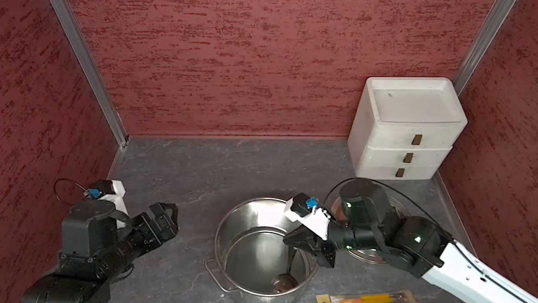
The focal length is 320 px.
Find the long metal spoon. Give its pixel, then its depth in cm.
(190, 270), 90.5 cm
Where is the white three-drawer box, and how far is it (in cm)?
(395, 142), 98.9 cm
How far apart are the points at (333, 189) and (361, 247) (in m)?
0.111
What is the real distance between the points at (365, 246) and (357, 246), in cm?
1.7
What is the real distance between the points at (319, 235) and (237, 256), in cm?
40.1
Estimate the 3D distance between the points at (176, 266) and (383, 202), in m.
0.632
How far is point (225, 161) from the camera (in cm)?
117.0
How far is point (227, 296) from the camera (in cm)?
85.7
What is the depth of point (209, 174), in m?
1.121
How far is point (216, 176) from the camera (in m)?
1.117
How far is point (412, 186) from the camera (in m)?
1.106
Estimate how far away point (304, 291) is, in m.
0.848
